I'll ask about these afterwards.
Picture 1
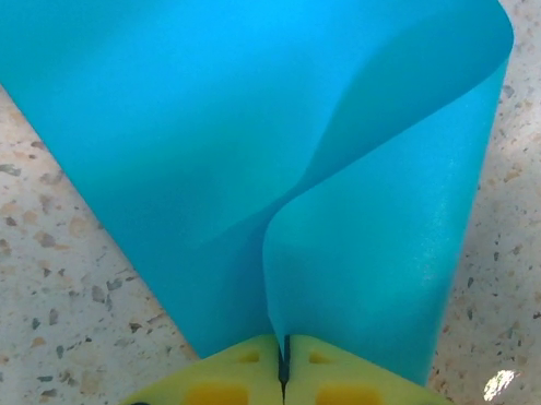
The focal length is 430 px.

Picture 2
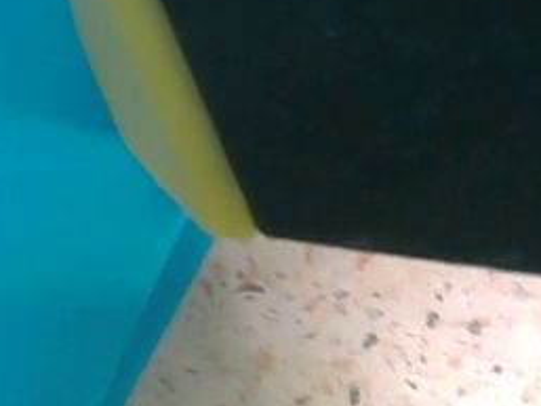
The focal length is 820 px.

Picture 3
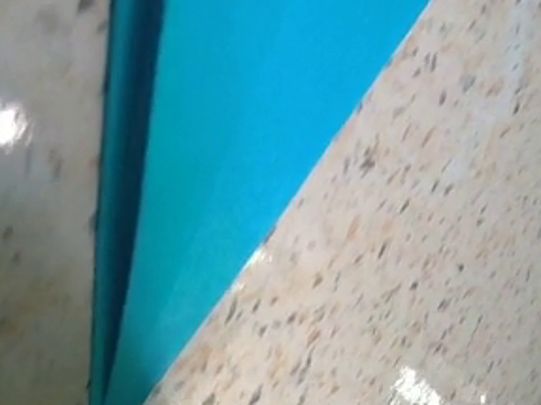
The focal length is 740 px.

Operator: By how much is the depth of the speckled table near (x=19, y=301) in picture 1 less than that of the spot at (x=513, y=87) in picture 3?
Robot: 67mm
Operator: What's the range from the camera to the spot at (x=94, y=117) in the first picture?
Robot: Around 81mm
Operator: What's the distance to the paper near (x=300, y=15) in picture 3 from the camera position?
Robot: Around 85mm
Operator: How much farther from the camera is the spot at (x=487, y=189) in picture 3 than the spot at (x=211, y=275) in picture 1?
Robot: 71mm
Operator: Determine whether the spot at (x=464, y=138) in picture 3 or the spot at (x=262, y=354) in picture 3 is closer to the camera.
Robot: The spot at (x=262, y=354) in picture 3
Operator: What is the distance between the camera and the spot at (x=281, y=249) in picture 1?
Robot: Around 92mm
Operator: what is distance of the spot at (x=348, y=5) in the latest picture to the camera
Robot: Around 92mm
